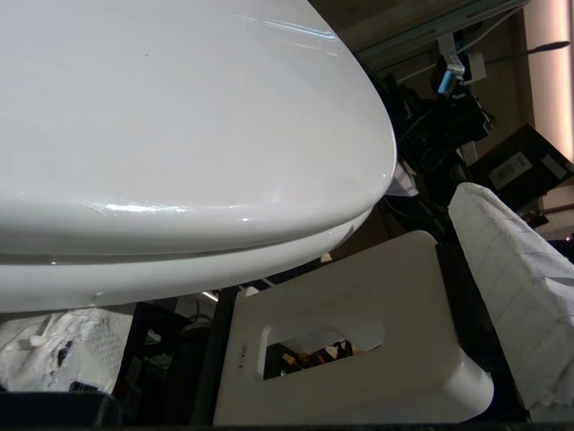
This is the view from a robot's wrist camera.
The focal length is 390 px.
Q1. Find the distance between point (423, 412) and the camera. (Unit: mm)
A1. About 281 mm.

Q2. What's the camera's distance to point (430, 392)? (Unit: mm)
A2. About 270 mm.

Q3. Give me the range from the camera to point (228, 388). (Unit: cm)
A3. About 38.6 cm.

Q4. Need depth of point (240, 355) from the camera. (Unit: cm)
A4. About 40.6 cm.

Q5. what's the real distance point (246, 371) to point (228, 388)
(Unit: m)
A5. About 0.026 m.

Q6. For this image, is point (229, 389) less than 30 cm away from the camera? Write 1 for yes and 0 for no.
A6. 0

